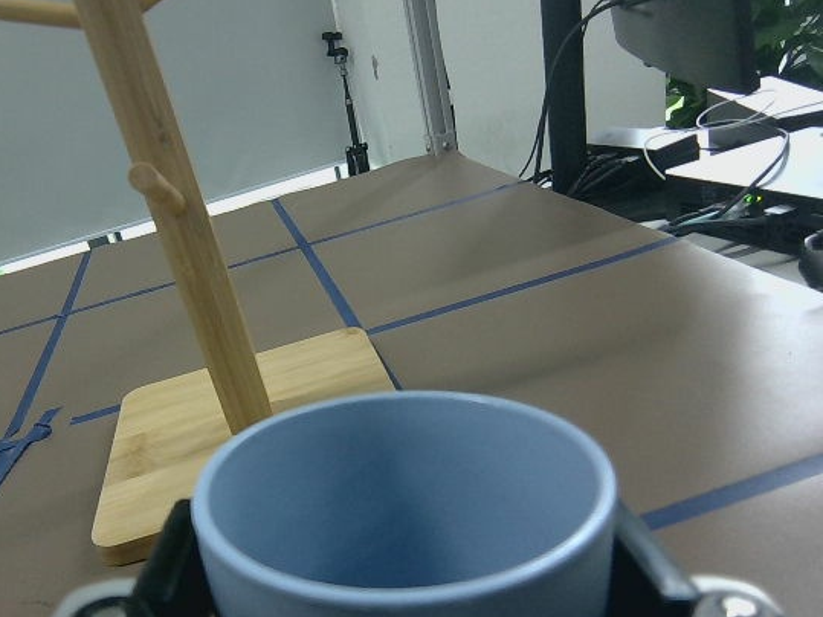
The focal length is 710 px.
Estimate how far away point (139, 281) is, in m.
0.72
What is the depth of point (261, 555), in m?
0.15
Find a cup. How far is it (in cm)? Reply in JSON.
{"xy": [406, 545], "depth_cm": 16.7}
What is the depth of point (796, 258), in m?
0.56
